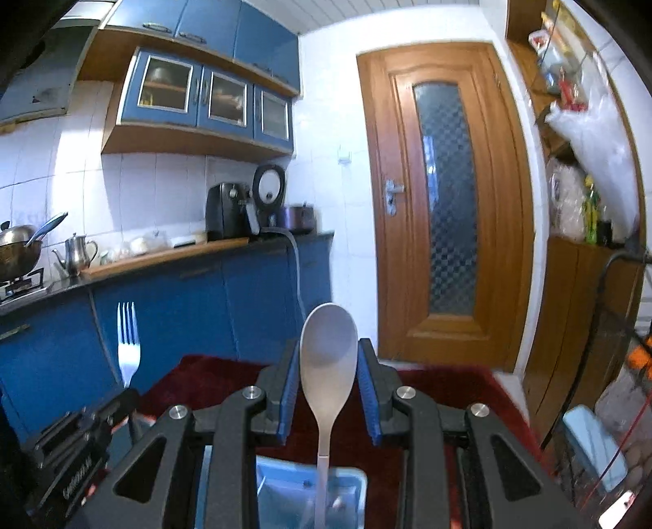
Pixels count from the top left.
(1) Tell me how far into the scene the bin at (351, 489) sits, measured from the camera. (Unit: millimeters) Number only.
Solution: 108
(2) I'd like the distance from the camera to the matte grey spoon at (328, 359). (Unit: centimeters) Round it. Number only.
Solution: 13
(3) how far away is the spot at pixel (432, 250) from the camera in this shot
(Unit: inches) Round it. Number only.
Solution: 47
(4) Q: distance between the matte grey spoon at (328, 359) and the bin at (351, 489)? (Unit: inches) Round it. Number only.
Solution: 3
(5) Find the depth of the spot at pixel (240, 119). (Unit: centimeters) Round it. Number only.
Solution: 101
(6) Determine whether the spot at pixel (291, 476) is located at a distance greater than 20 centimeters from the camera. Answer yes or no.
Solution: no
